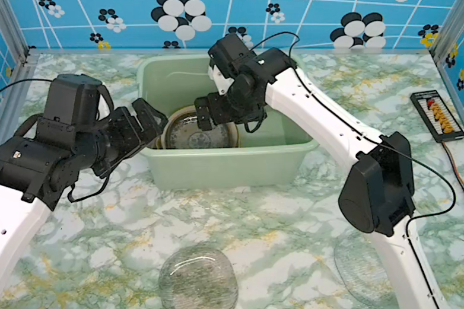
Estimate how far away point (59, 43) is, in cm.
125.6
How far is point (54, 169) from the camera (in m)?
0.484
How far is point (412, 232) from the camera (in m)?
0.621
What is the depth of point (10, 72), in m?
1.236
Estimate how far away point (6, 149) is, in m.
0.488
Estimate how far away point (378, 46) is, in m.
1.253
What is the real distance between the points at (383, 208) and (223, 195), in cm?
42.7
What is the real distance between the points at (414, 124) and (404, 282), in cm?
54.6
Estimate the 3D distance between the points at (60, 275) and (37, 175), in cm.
47.7
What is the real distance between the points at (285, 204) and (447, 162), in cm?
39.2
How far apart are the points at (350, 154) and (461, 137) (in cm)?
61.6
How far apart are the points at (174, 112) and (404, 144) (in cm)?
55.5
